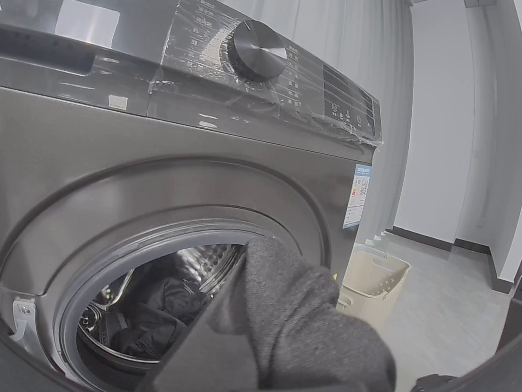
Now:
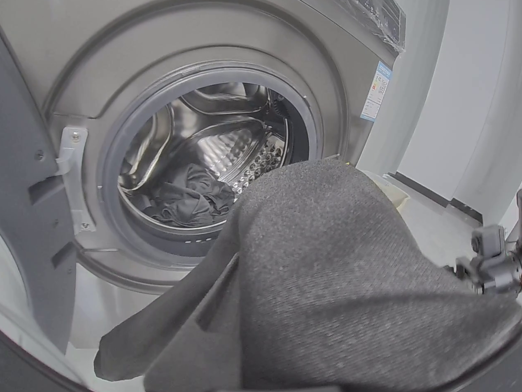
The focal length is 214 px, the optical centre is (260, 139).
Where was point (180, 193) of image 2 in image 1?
[155, 316]
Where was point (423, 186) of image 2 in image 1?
[424, 235]
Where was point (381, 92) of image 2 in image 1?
[362, 192]
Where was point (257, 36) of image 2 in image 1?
[206, 190]
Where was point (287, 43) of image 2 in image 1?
[244, 187]
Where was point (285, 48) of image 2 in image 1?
[242, 193]
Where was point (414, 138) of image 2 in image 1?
[405, 190]
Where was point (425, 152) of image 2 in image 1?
[418, 201]
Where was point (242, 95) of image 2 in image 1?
hidden
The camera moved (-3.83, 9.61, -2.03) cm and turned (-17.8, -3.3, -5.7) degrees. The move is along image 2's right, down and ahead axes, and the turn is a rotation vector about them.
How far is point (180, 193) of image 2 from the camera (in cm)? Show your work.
In image 1: (155, 316)
Lens distortion: too large to triangulate
Depth ≈ 44.5 cm
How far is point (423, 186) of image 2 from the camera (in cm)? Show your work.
In image 1: (424, 235)
Lens distortion: too large to triangulate
Depth ≈ 198.7 cm
